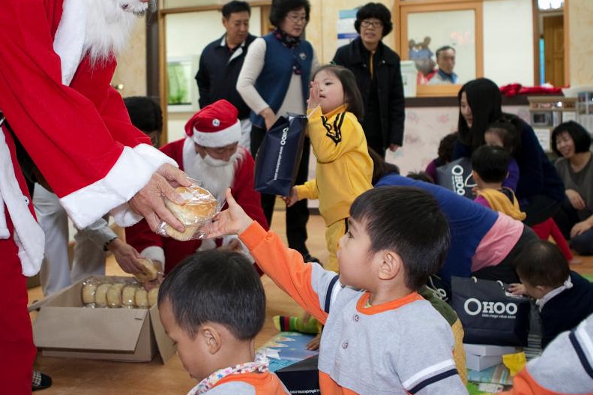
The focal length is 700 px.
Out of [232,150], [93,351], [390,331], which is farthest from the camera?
[232,150]

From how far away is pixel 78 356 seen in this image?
2.79m

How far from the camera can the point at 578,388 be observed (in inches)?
46.3

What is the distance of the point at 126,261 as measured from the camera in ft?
9.49

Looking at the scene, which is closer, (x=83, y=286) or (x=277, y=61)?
(x=83, y=286)

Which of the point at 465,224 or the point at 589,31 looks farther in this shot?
the point at 589,31

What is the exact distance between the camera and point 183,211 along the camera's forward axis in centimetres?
152

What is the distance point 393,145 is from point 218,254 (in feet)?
11.1

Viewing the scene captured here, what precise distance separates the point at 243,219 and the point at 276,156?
1.28m

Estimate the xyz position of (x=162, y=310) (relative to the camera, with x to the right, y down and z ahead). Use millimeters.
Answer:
(-285, 239, 1492)

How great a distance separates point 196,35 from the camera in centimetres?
1102

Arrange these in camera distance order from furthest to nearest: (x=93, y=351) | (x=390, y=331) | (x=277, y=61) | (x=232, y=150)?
(x=277, y=61) → (x=232, y=150) → (x=93, y=351) → (x=390, y=331)

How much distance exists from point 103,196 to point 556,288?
197cm

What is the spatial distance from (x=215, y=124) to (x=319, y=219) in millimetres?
4251

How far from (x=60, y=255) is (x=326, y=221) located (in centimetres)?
134

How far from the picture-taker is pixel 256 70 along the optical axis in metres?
4.27

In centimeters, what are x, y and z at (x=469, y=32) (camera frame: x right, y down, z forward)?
(191, -183, 782)

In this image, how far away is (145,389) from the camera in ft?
8.38

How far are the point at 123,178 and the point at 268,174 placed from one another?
1571 millimetres

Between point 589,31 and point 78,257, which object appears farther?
point 589,31

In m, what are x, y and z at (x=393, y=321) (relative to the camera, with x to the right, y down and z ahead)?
(0.21, 0.27, 1.55)

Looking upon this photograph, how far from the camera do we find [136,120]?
3211 millimetres

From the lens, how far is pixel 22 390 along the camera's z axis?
1.84m
